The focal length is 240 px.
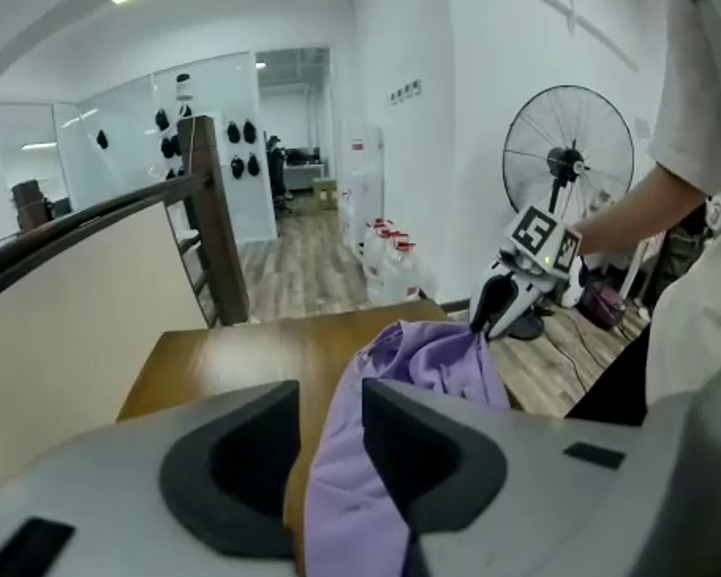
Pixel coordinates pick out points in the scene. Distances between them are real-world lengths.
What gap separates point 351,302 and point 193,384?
4.889ft

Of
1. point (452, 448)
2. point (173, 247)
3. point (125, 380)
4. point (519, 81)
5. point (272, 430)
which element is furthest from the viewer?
point (519, 81)

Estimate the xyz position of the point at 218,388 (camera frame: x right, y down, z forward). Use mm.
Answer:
(-217, 163, 324)

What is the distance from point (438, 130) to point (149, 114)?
3261mm

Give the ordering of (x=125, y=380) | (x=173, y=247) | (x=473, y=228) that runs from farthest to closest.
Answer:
(x=473, y=228) > (x=173, y=247) > (x=125, y=380)

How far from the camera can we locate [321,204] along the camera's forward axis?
4.177 m

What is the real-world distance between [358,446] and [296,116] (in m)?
4.238

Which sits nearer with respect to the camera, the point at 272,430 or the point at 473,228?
the point at 272,430

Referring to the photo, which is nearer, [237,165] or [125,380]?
[125,380]

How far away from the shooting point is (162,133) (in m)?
1.921

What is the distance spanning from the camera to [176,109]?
184.6 cm

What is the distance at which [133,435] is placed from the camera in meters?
0.047

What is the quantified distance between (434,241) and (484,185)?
0.484 metres

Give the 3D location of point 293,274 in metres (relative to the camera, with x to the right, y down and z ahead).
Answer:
(-0.622, -0.129, 2.151)

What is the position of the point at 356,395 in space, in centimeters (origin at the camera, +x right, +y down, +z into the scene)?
(-0.3, 14.0, 30.1)

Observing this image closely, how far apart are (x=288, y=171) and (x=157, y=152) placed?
230.8 centimetres

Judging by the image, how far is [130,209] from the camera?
32.6cm

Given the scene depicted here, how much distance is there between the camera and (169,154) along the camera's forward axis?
6.815 ft

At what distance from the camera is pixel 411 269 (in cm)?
146.6

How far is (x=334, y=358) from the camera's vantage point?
395 mm

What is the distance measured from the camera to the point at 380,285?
1.665 meters

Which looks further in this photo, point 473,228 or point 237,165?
point 237,165

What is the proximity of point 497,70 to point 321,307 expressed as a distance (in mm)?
1784
